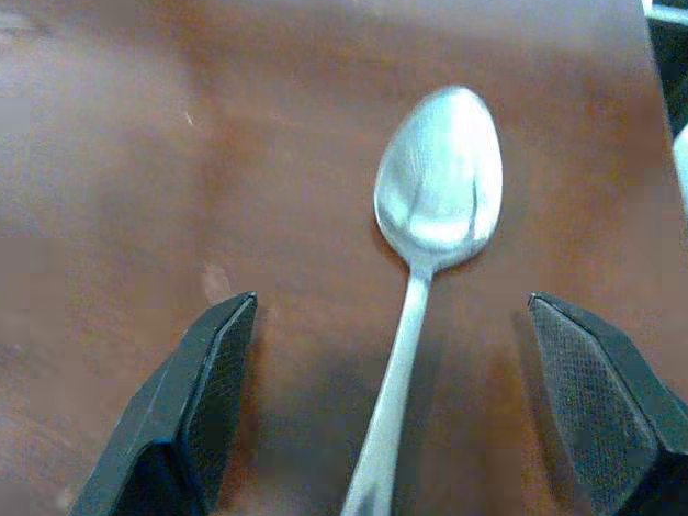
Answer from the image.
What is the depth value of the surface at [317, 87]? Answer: It's about 17.8cm away.
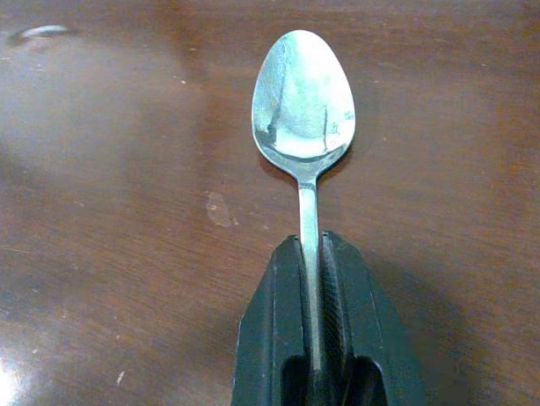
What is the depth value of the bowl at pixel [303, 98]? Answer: It's about 12.7cm away.
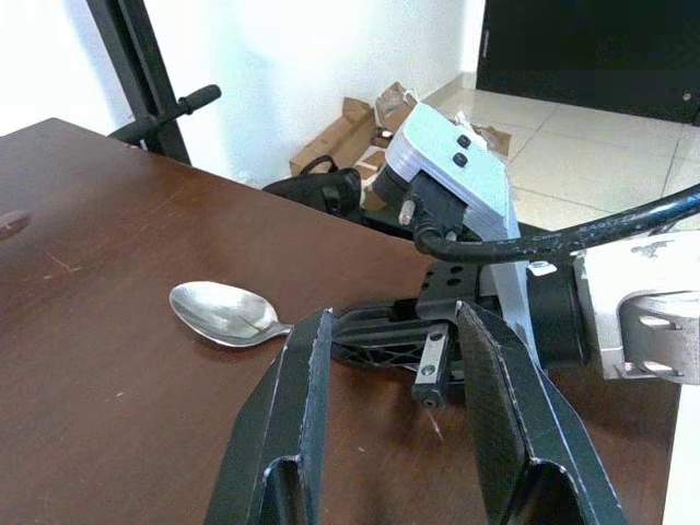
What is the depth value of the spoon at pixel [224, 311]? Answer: It's about 28.6cm away.
